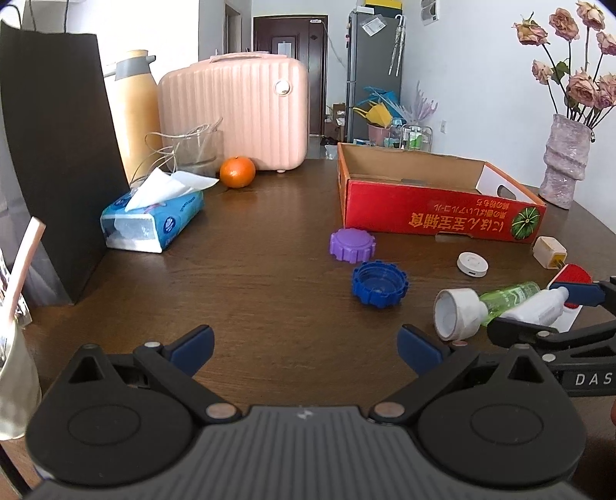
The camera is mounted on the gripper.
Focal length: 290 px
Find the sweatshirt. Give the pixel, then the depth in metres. I can't tell, because I don't see any sweatshirt.
Is a purple lid visible? (Y/N) Y
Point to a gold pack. This photo doesn't show any gold pack.
Locate a white round disc with one point. (474,264)
